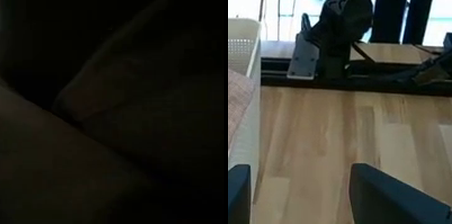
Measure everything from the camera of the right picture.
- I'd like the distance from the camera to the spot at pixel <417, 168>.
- 0.569 meters
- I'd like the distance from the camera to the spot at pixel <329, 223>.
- 0.474 meters
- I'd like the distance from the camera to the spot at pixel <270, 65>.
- 0.738 meters
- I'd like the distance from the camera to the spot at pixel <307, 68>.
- 0.723 meters
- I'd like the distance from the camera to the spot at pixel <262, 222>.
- 0.463 meters
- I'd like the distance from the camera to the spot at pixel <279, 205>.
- 0.487 meters
